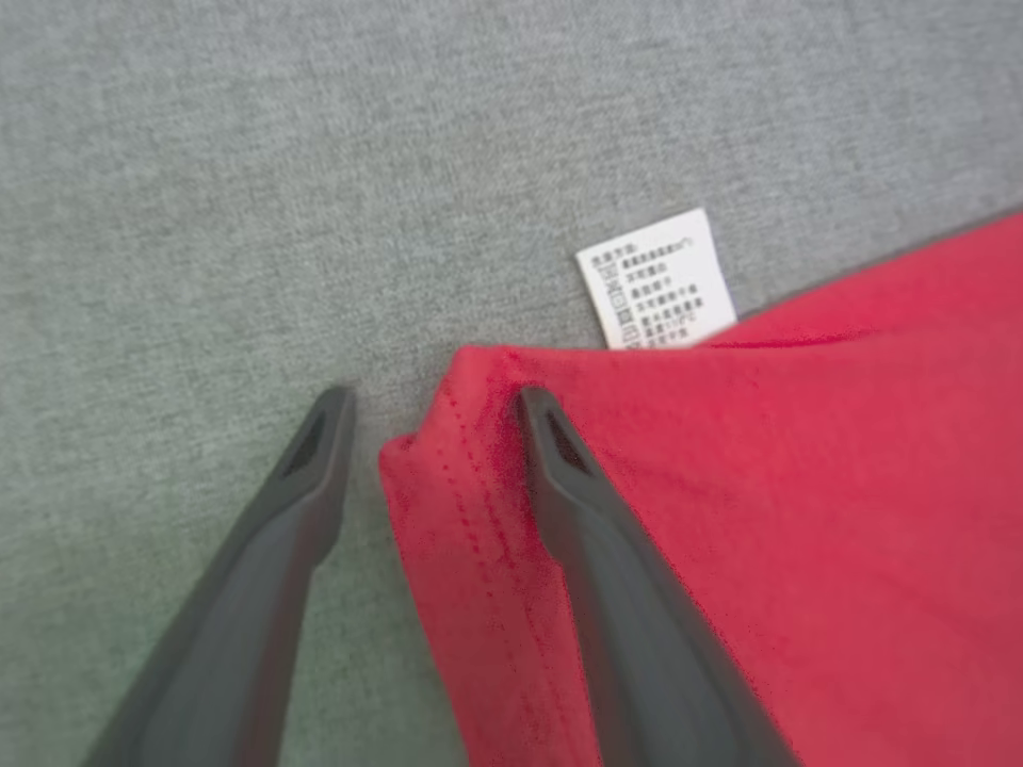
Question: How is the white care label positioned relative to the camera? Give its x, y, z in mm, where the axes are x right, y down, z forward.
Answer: (38, -19, 97)

